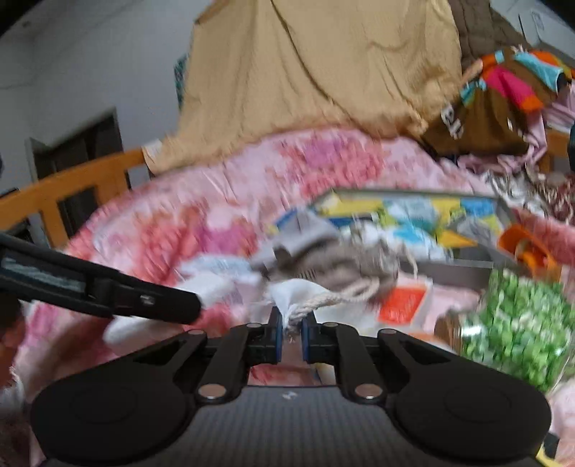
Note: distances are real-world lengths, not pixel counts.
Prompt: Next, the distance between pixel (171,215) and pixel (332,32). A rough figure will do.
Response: About 1.05m.

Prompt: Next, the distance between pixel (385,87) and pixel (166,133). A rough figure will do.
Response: About 1.18m.

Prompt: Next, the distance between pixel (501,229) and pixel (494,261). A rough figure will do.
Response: About 0.18m.

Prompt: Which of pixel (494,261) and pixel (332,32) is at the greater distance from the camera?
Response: Pixel (332,32).

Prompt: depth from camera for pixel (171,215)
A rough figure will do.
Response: About 0.43m.

